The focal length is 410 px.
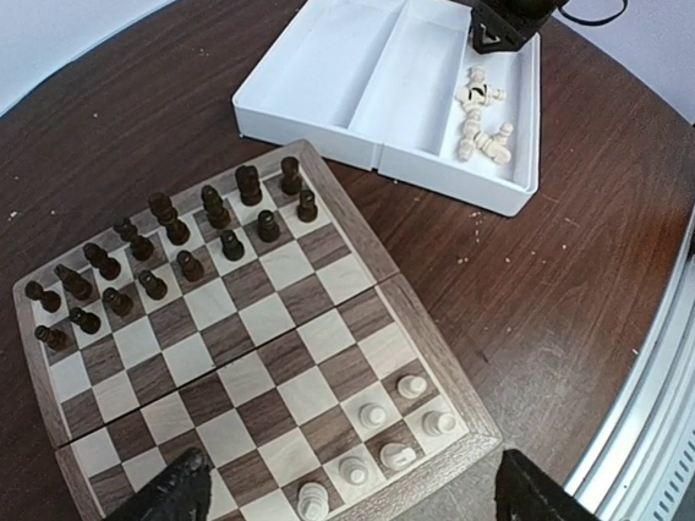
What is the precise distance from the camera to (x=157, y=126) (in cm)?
37.0

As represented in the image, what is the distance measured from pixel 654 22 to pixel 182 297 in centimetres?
72.0

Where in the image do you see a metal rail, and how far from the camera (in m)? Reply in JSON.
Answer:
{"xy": [669, 360], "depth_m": 0.304}

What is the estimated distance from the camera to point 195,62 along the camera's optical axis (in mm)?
411

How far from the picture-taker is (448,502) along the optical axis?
253 mm

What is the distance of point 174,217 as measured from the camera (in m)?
0.268

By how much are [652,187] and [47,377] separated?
24.58 inches

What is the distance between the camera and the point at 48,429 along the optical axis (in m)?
0.227

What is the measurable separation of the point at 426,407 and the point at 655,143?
1.510 feet

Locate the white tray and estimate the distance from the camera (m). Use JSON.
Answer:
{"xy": [327, 54], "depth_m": 0.419}

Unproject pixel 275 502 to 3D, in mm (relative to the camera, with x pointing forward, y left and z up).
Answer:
(227, 45, -152)

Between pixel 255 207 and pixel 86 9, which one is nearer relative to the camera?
pixel 255 207

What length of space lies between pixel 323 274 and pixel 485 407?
0.147 metres

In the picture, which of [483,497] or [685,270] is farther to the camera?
[685,270]

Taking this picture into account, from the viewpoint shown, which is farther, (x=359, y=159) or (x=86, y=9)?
(x=86, y=9)

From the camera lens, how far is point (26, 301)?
0.866 ft

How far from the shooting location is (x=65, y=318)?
0.262 m

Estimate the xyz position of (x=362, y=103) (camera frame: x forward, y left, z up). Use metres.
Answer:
(0.378, -0.015, 0.151)

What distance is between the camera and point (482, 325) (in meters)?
0.309
